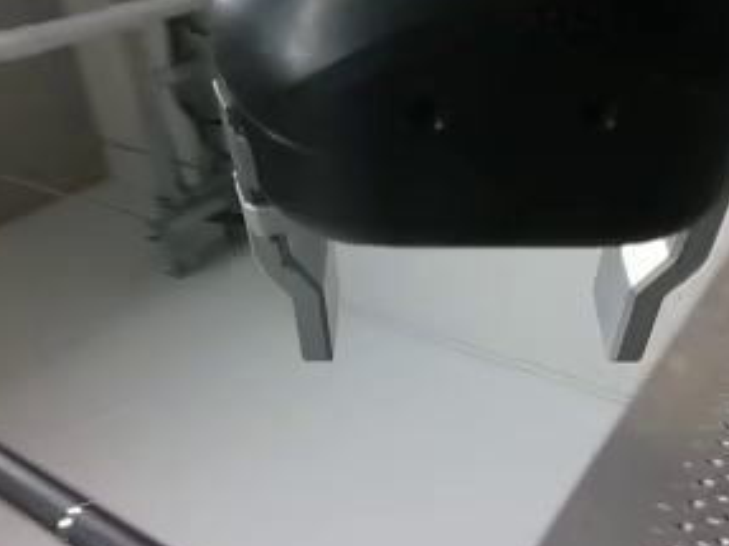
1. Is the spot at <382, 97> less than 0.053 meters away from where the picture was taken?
no
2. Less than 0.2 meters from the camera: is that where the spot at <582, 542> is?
no
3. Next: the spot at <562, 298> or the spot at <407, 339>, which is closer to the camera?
spot at <562, 298>
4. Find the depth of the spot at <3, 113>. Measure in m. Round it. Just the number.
2.4
